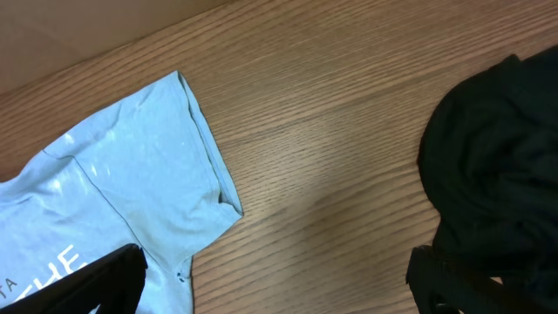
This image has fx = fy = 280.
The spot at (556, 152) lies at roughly 253 mm from the camera.
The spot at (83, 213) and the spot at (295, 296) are 262 mm apart.
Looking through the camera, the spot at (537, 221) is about 261 mm away.
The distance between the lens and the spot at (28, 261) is 330 mm.
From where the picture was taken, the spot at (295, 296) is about 298 mm away.
